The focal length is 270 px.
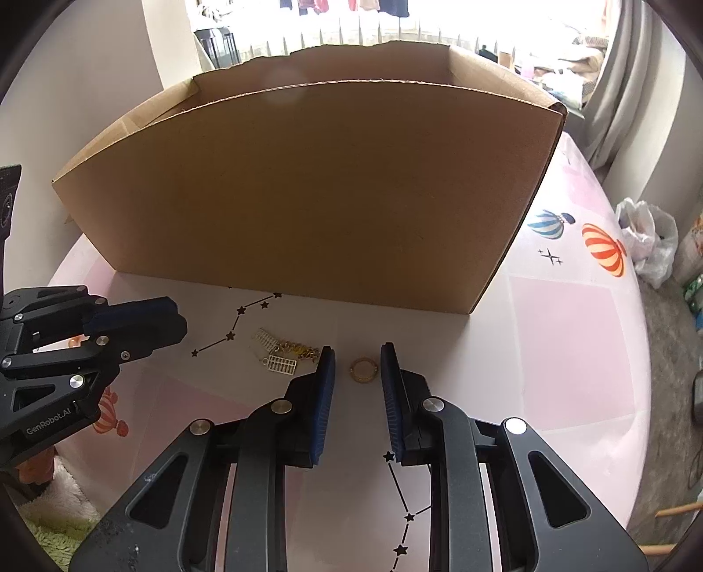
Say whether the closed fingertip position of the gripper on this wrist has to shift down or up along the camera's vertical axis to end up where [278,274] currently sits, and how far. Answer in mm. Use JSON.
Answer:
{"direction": "up", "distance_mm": 45}

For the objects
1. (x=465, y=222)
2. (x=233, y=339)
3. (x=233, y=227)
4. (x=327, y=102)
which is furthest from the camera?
(x=233, y=339)

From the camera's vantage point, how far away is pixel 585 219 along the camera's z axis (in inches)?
7.61

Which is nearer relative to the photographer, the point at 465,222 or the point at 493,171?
the point at 493,171

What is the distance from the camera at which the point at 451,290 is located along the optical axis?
0.425 ft

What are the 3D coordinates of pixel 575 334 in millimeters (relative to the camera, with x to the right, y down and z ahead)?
(136, 28, 127)

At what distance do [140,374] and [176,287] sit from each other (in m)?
0.070

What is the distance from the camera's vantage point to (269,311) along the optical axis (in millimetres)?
153

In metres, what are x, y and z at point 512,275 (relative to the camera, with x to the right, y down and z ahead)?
(0.103, -0.010, 0.161)

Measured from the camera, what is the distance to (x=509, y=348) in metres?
0.130

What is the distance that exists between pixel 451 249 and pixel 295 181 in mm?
67

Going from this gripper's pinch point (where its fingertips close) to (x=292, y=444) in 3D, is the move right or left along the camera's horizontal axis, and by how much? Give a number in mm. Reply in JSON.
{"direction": "left", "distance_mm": 19}

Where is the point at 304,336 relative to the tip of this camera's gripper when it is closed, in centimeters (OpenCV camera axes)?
(-3.1, -1.1, 1.5)

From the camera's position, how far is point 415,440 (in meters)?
0.066

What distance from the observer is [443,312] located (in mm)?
145

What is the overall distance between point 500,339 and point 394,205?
96 mm

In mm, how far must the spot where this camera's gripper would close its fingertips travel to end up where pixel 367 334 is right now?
18

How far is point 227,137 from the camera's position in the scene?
75 mm

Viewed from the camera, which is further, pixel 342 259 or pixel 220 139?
pixel 342 259

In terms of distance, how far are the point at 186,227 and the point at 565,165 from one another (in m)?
0.410

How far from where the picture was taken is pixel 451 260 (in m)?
0.111

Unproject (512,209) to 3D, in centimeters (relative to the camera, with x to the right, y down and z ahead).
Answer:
(5.4, -2.9, 8.2)

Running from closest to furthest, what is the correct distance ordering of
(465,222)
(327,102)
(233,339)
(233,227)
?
(327,102), (465,222), (233,227), (233,339)

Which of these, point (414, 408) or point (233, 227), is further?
point (233, 227)

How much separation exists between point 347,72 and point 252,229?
175 mm

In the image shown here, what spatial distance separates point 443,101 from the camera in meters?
0.056

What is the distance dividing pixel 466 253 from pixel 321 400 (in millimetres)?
80
